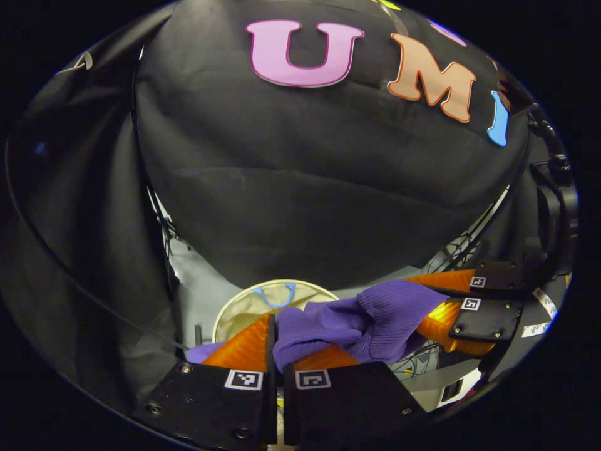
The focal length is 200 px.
| spatial distance the purple garment at (363, 319) to the laundry hamper at (231, 307) | 33.8 cm |
| spatial distance the surface at (335, 205) to the surface at (269, 121) | 32.2 cm |
| spatial distance the surface at (342, 285) to the surface at (208, 189) | 69.0 cm |
| spatial distance the surface at (363, 238) to the surface at (221, 257) | 50.1 cm |
| the purple garment at (363, 319) depth estimate | 13.0 cm |
| the laundry hamper at (231, 307) observed depth | 37.8 cm |
